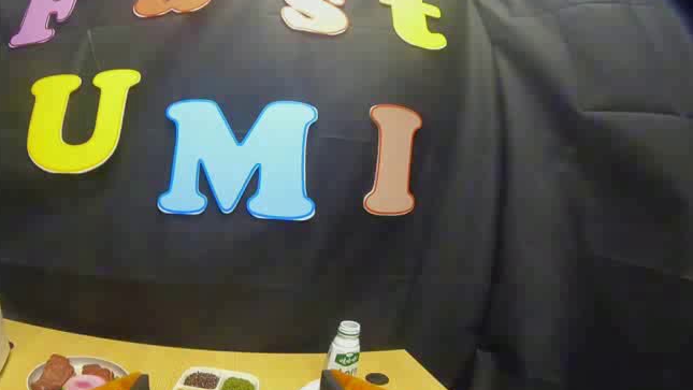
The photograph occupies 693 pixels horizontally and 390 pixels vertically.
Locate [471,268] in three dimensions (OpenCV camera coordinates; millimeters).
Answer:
(349, 209, 878)

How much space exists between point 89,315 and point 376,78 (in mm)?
931

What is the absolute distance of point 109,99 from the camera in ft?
1.922

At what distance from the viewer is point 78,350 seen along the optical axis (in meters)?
0.460

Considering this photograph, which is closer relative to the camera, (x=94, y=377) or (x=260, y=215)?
(x=94, y=377)

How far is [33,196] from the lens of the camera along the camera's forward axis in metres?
0.528

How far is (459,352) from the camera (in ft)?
2.873

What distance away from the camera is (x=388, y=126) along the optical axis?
0.810 m

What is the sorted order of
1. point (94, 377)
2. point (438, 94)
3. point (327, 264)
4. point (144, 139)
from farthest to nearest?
point (438, 94)
point (327, 264)
point (144, 139)
point (94, 377)

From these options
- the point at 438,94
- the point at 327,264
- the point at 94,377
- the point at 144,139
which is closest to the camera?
the point at 94,377

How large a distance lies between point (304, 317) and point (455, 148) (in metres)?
0.609

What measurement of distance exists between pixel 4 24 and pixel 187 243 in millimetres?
884

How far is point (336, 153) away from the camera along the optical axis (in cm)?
76.4

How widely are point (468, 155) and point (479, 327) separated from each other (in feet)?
1.778

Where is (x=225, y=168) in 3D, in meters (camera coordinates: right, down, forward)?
(-0.245, -0.066, 0.679)

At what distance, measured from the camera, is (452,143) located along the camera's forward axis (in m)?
0.873

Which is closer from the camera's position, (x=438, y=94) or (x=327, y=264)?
(x=327, y=264)

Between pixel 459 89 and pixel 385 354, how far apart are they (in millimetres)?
821

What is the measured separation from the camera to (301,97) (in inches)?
28.95

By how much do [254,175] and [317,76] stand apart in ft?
0.981

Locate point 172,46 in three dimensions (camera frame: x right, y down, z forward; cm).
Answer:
(-35.3, -39.6, 63.6)

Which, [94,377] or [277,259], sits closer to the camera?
[94,377]

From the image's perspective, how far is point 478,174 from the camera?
34.78 inches
